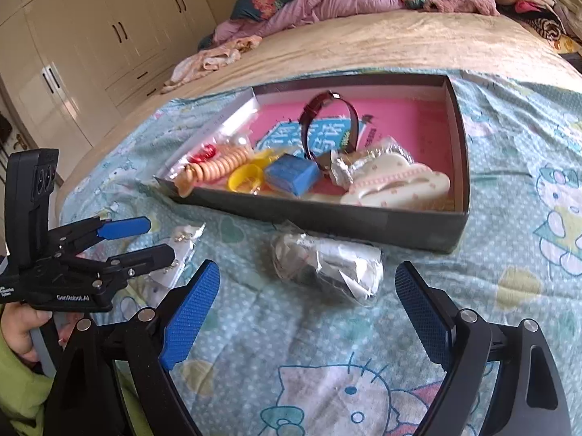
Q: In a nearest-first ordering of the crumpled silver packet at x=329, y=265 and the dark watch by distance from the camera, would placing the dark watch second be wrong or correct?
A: Correct
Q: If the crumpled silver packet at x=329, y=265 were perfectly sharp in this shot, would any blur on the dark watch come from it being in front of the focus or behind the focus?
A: Behind the focus
